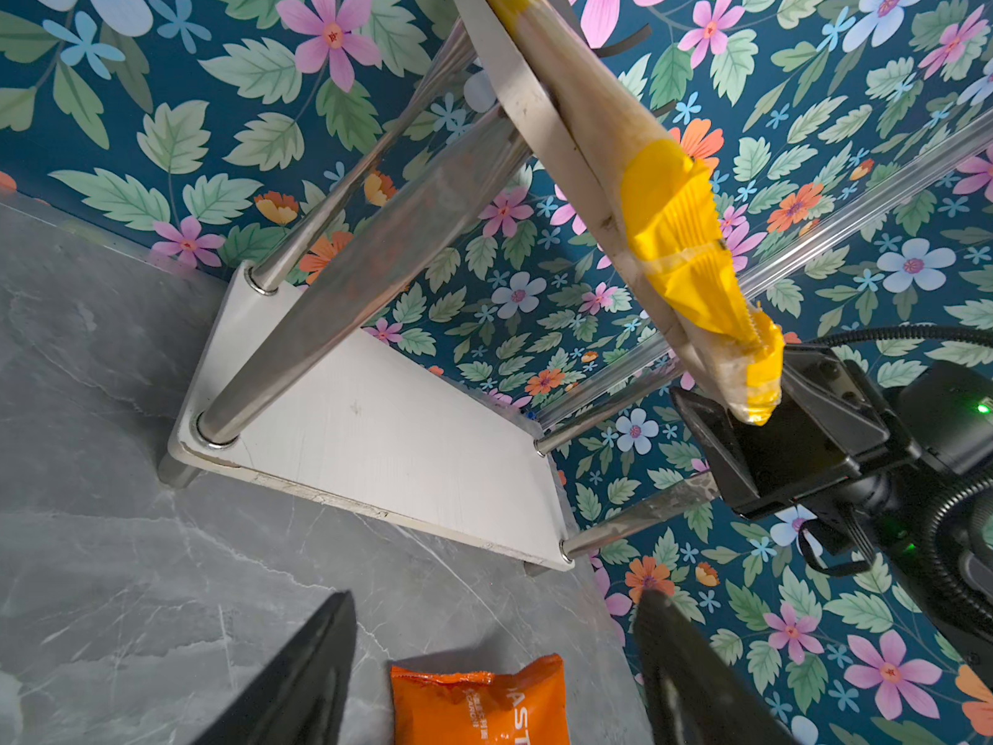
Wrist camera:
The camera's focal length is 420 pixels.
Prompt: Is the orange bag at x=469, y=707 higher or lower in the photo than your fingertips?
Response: lower

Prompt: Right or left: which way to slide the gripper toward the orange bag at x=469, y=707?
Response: left

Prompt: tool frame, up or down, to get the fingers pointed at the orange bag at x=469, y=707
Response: down

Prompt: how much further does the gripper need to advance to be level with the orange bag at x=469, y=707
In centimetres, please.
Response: 13.7 centimetres

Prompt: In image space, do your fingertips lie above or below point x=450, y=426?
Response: below

